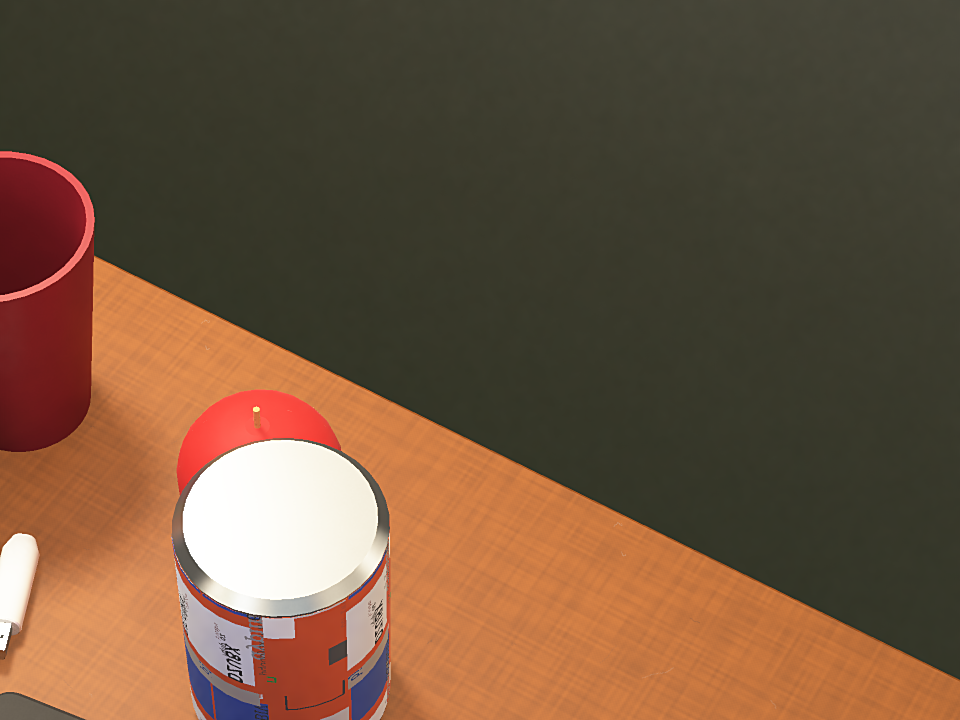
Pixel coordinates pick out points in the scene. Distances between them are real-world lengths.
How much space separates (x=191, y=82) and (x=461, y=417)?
0.933 ft

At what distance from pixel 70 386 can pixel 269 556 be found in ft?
0.577

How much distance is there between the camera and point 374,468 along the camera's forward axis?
99.1 centimetres

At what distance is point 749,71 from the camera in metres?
1.270

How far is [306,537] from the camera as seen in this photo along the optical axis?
2.742ft

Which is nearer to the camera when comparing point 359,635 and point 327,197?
point 359,635

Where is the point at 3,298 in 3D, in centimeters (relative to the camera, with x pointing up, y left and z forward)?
(2.2, 17.3, 90.4)

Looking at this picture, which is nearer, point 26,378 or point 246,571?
point 246,571

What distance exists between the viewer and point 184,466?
0.936 meters

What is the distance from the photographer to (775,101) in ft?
4.183

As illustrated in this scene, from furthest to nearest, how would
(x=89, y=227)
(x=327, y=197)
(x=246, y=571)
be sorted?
(x=327, y=197) > (x=89, y=227) > (x=246, y=571)

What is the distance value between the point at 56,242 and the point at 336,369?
70.6 cm

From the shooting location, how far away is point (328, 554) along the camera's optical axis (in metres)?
0.832

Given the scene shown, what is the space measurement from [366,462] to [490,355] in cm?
57.7

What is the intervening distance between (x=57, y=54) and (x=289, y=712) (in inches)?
32.10

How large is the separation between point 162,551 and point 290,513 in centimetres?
13.7

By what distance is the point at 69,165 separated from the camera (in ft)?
5.491

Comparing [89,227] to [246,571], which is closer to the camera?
[246,571]

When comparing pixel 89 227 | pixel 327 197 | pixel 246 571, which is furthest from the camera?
pixel 327 197

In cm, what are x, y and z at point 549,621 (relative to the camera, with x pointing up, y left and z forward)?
(-10.0, -2.7, 94.8)

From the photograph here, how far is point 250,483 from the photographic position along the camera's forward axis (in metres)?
0.849

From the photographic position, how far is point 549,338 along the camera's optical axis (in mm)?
1520

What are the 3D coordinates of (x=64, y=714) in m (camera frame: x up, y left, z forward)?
(-0.129, 0.151, 0.903)
